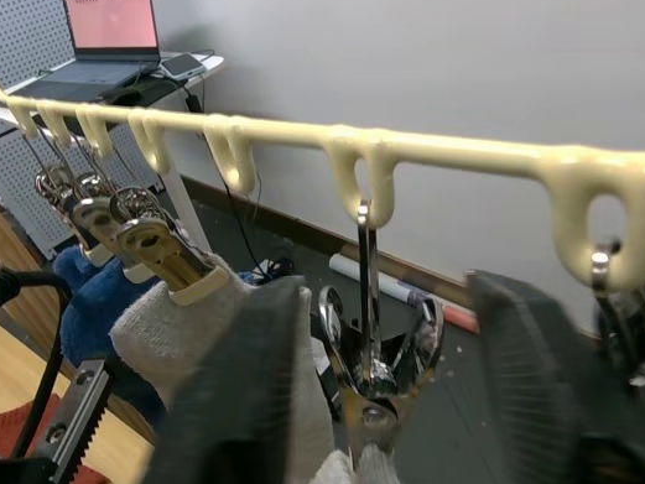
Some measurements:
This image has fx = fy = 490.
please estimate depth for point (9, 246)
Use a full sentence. Measured from the camera, point (9, 246) is 48.8 centimeters away.
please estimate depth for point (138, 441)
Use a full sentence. Measured from the camera, point (138, 441) is 35.5 centimeters away.
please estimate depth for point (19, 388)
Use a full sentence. Measured from the camera, point (19, 388) is 43.1 centimeters away.
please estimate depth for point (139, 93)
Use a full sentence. Measured from the camera, point (139, 93) is 97.0 centimeters away.
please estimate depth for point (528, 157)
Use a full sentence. Measured from the camera, point (528, 157) is 7.4 centimeters away.
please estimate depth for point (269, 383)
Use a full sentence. Measured from the camera, point (269, 383) is 7.0 centimeters away.
